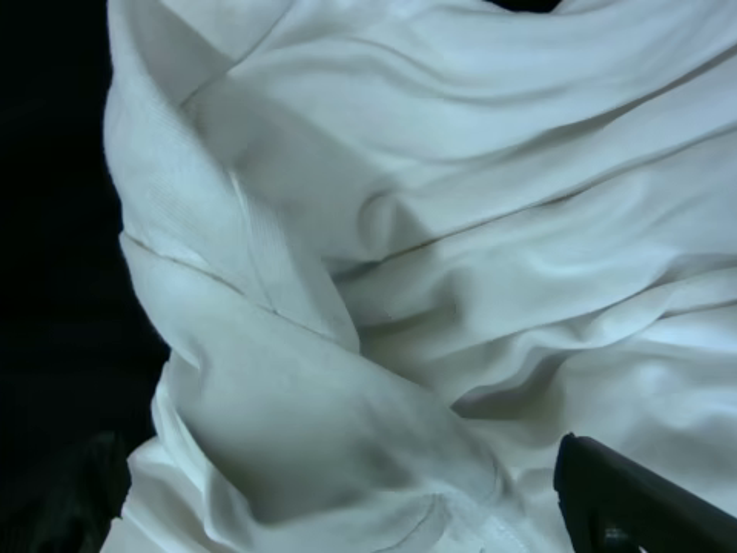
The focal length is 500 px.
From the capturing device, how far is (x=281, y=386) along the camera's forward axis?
0.160 meters

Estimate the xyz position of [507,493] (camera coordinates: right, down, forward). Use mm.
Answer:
(46, 73, 169)

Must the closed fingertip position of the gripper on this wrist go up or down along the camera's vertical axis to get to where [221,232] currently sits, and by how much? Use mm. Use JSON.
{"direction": "up", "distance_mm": 48}

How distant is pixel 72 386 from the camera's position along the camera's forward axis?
16.4cm

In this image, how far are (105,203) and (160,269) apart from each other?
27mm

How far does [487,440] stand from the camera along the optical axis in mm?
173

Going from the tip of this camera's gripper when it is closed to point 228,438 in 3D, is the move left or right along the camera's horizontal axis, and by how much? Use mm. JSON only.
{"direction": "left", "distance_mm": 41}

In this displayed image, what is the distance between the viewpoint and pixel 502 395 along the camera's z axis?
17.5 cm

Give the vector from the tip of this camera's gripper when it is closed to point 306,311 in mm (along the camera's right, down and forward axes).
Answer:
(-14, -23, 64)

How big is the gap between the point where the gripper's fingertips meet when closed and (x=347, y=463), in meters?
0.074

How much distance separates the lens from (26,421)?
168 mm

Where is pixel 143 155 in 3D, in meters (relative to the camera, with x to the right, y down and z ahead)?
(-0.071, -0.038, 0.153)

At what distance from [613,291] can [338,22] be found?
0.405 feet

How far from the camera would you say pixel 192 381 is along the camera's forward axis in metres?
0.162

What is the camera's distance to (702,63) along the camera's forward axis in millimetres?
157

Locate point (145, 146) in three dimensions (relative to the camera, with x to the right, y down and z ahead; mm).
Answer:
(-70, -41, 152)

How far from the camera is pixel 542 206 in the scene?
0.544ft

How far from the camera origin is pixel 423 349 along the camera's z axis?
0.172 metres

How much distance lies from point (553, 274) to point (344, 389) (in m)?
0.078

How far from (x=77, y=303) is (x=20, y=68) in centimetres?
7.9

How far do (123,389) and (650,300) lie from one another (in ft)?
0.581

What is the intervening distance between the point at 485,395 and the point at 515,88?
0.102 m
